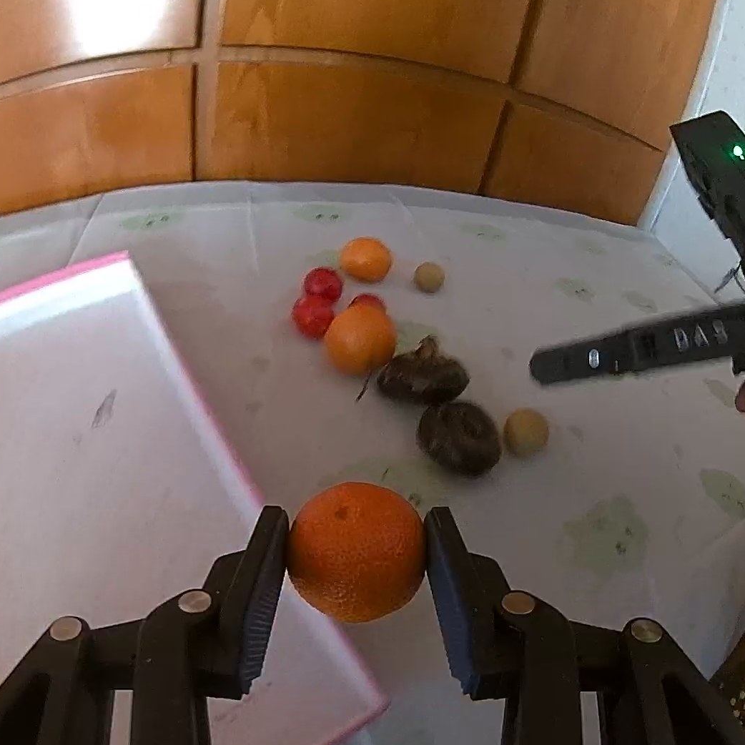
Would the small round fruit @ <430, 276> have a smaller row number than the worktop @ <608, 428> in an image array where row 0 is the top?
Yes

To get the worktop @ <608, 428> sliding toward the small round fruit @ <430, 276>, which side of it do I hit, left or right, camera view?
Right

If a box is put right beside the worktop @ <608, 428> on its left-hand side in the picture, is it horizontally closer to the mandarin @ <365, 258> than the worktop @ <608, 428> is?
Yes

With a dark bar growing down from the image's top, would the worktop @ <608, 428> stay uncovered longer than the small round fruit @ <430, 276>?
Yes

